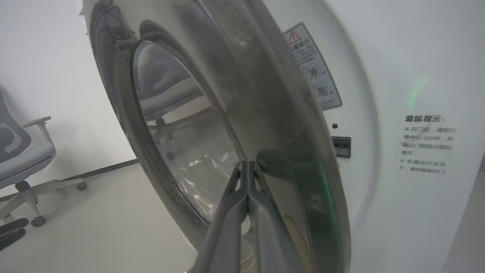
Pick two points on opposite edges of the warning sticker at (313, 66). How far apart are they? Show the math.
Physical span ~ 8.4 cm
Edges: (292, 27), (336, 108)
Span in pixels = sqrt((336 - 292)**2 + (108 - 27)**2) = 92 px
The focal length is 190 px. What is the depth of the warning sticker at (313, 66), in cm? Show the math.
Distance = focal length * physical span / span in pixels = 190 * 8.4 / 92 = 17.3 cm
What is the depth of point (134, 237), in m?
0.825
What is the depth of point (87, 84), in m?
1.313
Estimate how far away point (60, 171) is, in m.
1.544
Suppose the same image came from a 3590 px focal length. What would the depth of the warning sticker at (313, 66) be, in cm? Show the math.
Distance = focal length * physical span / span in pixels = 3590 * 8.4 / 92 = 327.8 cm
